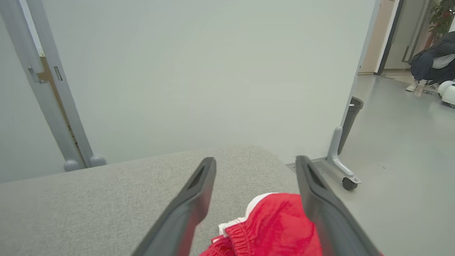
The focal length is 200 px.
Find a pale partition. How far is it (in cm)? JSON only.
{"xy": [192, 73], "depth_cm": 61.1}
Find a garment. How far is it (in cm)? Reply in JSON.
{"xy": [274, 245], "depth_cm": 20.4}
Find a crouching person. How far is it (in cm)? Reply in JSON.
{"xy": [437, 57], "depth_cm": 246.3}
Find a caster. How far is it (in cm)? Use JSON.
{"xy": [347, 183], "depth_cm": 92.9}
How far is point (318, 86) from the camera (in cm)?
81.2
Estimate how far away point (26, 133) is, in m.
0.506
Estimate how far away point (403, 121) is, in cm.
180.5
